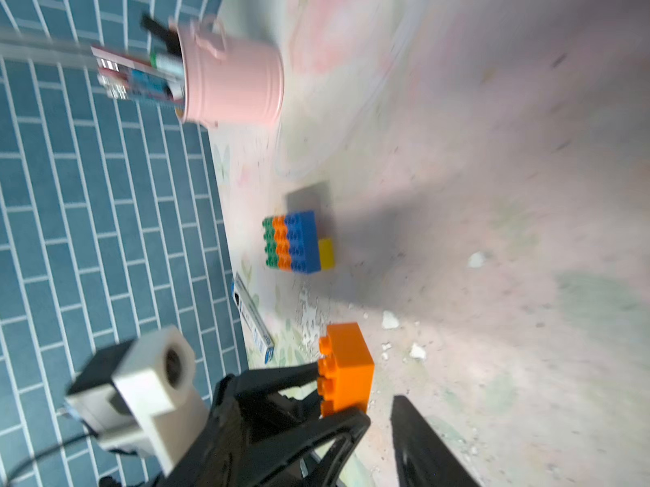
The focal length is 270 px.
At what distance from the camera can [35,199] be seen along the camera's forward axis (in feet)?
1.642

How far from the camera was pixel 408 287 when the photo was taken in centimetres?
24.2

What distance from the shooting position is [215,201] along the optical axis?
0.696 meters

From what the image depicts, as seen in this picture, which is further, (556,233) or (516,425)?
(516,425)

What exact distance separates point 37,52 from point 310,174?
518mm

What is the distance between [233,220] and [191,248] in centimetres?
15.0

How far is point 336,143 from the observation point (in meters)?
0.290

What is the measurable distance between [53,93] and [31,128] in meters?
0.076

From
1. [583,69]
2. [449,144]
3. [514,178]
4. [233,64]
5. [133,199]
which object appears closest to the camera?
[583,69]

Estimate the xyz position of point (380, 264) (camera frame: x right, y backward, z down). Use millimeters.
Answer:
(51, -264, 19)

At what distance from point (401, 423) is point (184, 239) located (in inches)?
26.91

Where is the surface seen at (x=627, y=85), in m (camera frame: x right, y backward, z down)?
(0.131, -0.130, -0.064)

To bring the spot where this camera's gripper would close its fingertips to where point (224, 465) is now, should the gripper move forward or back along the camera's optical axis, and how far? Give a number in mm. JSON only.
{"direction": "back", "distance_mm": 17}

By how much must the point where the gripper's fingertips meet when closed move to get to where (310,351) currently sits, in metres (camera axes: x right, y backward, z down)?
(-0.017, -0.310, 0.098)

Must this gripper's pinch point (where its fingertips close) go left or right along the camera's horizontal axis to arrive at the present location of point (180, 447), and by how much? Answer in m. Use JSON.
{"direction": "left", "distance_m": 0.074}

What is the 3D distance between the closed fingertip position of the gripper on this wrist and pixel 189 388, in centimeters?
9.0

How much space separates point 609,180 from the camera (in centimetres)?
13.8

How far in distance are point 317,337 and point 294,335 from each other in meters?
0.075

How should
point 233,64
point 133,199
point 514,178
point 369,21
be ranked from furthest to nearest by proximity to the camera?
point 133,199
point 233,64
point 369,21
point 514,178

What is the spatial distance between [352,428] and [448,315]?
0.118 metres

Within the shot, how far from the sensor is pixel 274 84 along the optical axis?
35.0 cm

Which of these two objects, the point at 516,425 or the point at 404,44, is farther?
the point at 404,44

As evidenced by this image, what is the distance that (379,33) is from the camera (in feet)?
0.751

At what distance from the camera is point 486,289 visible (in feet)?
0.623

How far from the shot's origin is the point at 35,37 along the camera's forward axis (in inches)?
16.79

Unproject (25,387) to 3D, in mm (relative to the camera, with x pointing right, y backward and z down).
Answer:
(-589, -492, 263)

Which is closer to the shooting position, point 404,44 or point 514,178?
point 514,178
